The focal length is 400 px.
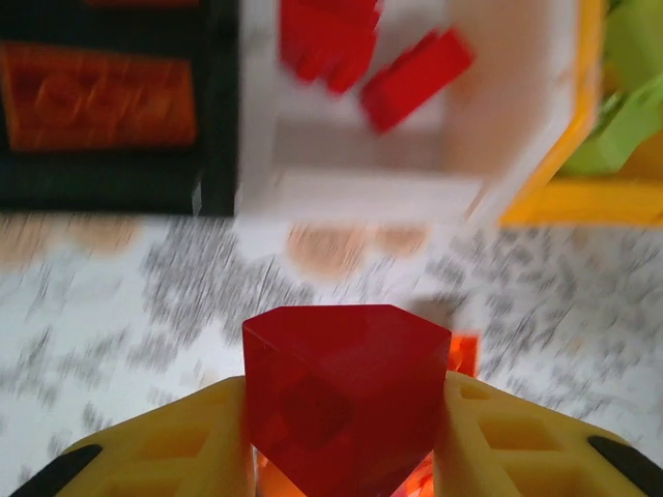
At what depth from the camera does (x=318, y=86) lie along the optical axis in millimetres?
200

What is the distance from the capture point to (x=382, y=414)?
0.230 ft

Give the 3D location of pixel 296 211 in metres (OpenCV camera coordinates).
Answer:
(-0.016, -0.016, 0.169)

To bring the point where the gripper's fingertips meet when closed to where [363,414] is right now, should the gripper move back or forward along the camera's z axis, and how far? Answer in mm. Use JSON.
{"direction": "back", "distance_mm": 27}

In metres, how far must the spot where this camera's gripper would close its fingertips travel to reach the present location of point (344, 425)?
0.03

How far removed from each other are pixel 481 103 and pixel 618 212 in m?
0.10

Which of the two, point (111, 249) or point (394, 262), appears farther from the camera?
point (394, 262)

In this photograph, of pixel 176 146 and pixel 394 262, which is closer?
pixel 176 146

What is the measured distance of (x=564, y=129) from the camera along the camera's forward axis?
0.496ft

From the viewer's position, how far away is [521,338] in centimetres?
24.3

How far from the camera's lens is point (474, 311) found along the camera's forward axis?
234 millimetres

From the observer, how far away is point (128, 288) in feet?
0.62

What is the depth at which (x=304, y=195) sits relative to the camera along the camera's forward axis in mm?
164

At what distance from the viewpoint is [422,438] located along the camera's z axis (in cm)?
8.1

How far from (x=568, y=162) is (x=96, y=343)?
24.2cm

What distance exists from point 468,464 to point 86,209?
0.506 feet

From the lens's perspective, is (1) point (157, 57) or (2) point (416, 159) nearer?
(1) point (157, 57)

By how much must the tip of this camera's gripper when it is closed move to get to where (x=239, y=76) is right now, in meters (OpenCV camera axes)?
(-0.030, -0.086, 0.025)

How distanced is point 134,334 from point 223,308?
0.140ft

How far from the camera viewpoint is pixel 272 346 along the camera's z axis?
7.9cm

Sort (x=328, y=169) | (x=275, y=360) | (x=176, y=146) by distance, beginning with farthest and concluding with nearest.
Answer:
(x=328, y=169)
(x=176, y=146)
(x=275, y=360)

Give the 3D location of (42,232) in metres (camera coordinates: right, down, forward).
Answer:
(-0.131, -0.007, 0.178)

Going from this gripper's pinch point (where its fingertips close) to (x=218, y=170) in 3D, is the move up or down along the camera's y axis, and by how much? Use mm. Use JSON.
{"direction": "up", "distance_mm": 62}

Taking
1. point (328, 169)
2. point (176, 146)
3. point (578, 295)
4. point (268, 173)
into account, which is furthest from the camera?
point (578, 295)

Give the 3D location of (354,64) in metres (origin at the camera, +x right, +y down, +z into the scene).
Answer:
(0.009, -0.080, 0.174)

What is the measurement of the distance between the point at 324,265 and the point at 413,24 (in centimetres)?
13.6

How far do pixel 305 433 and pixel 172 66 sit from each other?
0.15 metres
